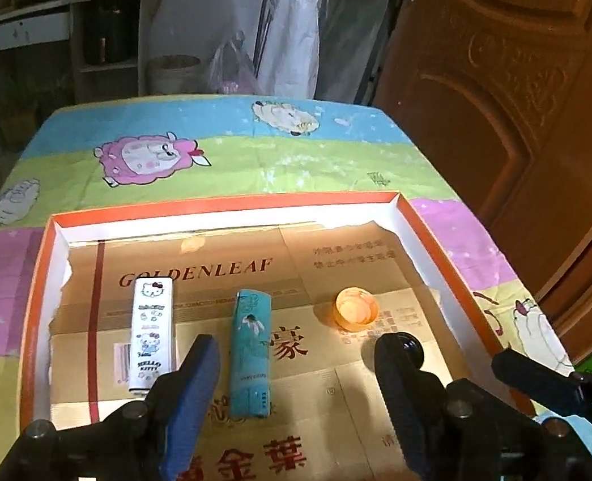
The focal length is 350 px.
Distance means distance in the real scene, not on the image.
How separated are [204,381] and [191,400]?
1.3cm

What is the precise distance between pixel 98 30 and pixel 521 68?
1.61 m

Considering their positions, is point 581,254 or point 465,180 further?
point 465,180

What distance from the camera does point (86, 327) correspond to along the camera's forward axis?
0.625 feet

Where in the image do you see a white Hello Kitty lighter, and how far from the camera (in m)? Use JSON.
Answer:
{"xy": [152, 333], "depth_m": 0.186}

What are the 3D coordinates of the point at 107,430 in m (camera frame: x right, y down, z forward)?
(-0.045, 0.045, 0.065)

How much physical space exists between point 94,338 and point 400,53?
1072 millimetres

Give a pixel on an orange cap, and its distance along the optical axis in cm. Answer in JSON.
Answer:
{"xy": [356, 308], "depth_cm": 23.2}

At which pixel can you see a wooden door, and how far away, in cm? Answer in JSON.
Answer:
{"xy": [559, 53], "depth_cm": 41.1}

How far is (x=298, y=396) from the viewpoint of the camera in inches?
7.47

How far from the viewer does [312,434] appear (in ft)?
0.58

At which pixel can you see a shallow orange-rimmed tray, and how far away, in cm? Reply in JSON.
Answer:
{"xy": [43, 251], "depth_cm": 19.4}

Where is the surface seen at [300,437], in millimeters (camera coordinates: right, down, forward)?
(2, 111, 174)

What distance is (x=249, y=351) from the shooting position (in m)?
0.19

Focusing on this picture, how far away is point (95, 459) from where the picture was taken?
60 mm

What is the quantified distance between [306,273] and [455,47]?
753 mm

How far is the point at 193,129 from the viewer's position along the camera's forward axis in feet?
1.31

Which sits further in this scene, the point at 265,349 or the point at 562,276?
the point at 562,276

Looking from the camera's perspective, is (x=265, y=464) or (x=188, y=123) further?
(x=188, y=123)

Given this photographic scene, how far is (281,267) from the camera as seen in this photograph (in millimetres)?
261

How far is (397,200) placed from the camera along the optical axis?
0.31 m

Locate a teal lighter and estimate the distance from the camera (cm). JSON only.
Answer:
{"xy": [250, 353], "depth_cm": 19.0}
